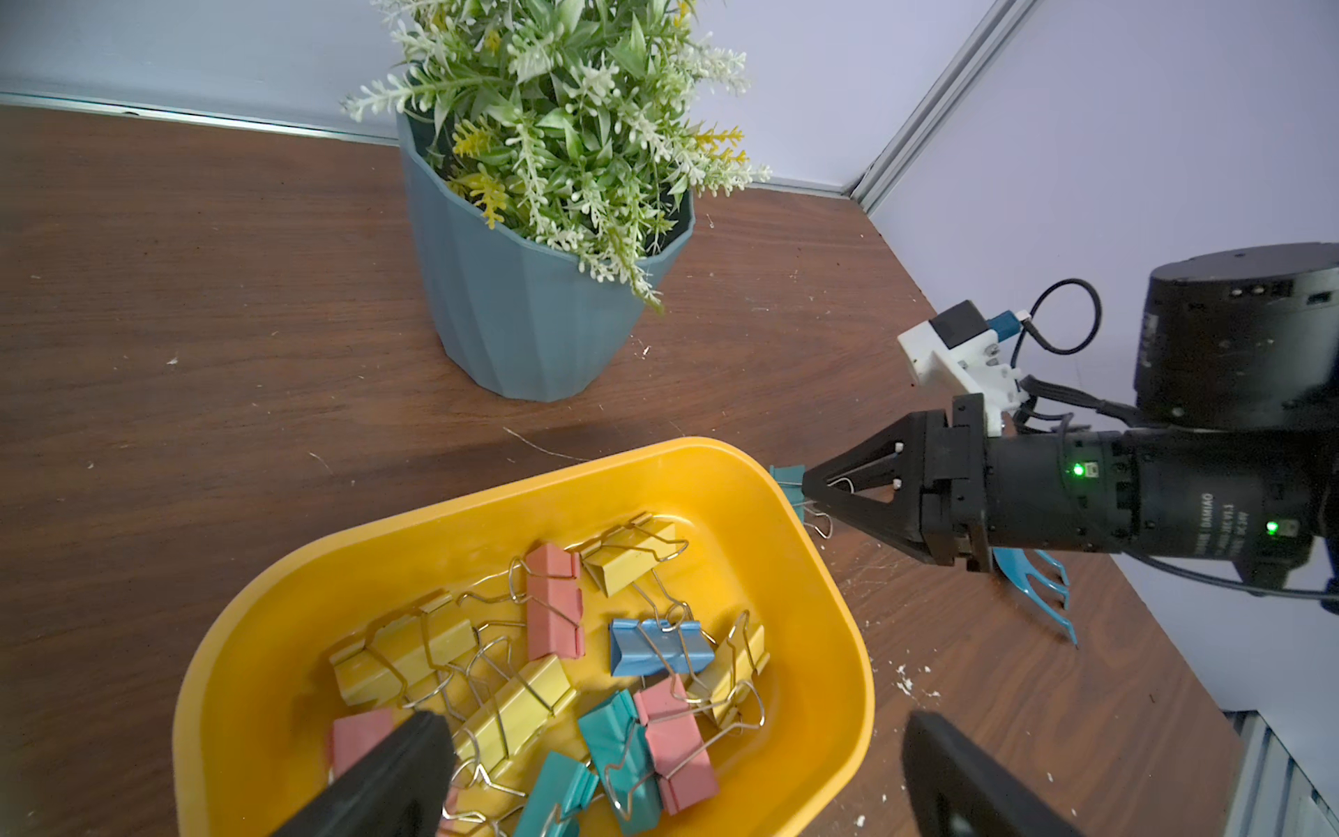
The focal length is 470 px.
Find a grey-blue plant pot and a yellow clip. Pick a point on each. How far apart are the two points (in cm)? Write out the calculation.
Grey-blue plant pot: at (532, 323), depth ~ 22.2 cm
Yellow clip: at (383, 660), depth ~ 19.4 cm
Offset in the image plane ~ 14.7 cm
Depth offset = 22.2 - 19.4 = 2.8 cm
Distance = sqrt(offset in the image plane**2 + depth offset**2) = sqrt(14.7**2 + 2.8**2) = 15.0 cm
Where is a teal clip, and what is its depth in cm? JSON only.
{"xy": [611, 730], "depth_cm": 21.5}
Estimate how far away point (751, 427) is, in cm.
36.6
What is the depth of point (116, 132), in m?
0.264
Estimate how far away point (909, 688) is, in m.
0.317
